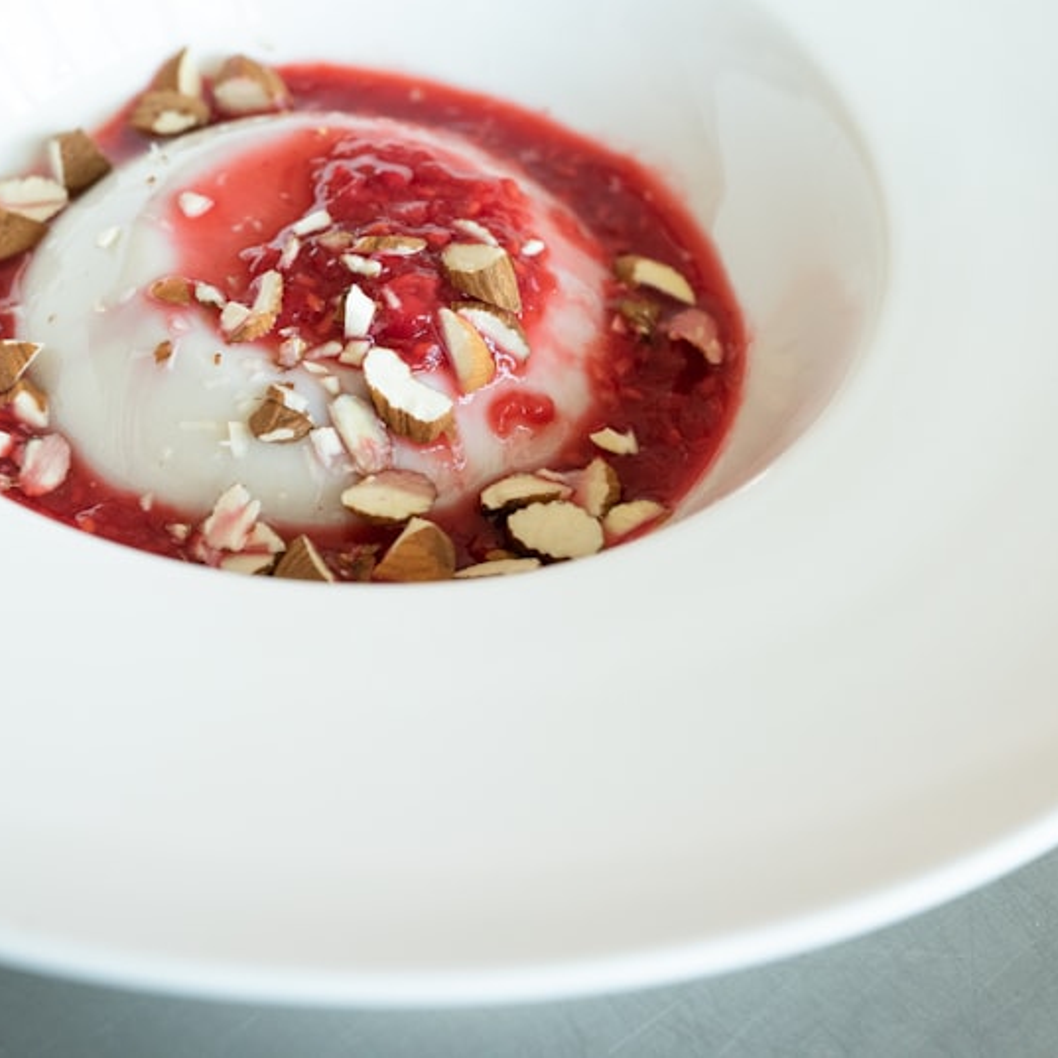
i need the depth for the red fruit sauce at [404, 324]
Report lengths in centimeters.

34 cm from the camera.

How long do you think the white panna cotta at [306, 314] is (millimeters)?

I'd put the white panna cotta at [306, 314] at 71 mm.

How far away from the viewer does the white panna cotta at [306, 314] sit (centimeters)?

The white panna cotta at [306, 314] sits about 34 cm away.

